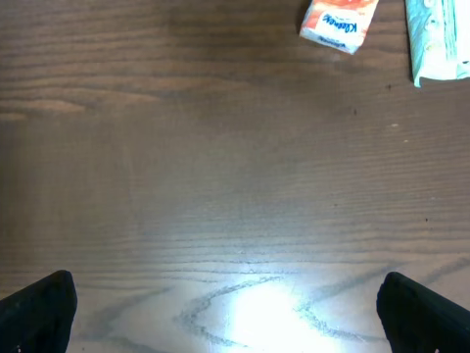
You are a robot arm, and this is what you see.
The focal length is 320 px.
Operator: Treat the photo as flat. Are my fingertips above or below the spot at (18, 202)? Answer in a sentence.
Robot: In the photo, the fingertips are below the spot at (18, 202).
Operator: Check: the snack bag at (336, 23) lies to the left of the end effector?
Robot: Nope.
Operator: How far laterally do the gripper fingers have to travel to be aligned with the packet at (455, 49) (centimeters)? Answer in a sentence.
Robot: For the fingers to line up with the packet at (455, 49), the hand should shift 19.8 centimeters to the right.
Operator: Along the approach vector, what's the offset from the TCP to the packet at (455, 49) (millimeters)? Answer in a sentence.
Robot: Only counting the approach direction, the packet at (455, 49) is forward of the fingertip plane by 221 millimeters.
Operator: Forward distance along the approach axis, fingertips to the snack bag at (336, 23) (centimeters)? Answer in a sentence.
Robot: The fingertips would draw level with the snack bag at (336, 23) after a forward move of 22.6 centimeters.
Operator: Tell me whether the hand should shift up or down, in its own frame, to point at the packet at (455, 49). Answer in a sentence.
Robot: For pointing at the packet at (455, 49), the required vertical shift in the gripper's own frame is up.
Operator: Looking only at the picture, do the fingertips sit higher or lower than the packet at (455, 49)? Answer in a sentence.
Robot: In the picture, the fingertips appear lower than the packet at (455, 49).
